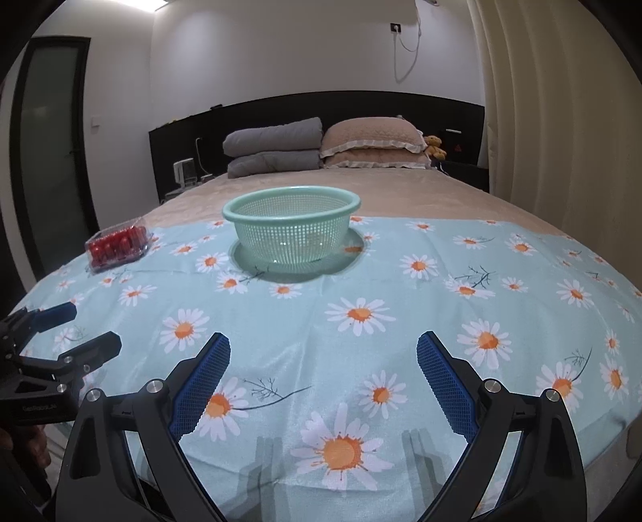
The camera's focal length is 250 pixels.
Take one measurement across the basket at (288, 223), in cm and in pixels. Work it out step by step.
True span ≈ 15.4 cm
Edge pixels: (236, 230), (349, 220)
Apparent span = √((349 − 236)² + (230 − 220)²) = 113 px
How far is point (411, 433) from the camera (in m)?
0.135
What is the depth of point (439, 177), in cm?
103.9
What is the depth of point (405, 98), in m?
1.499
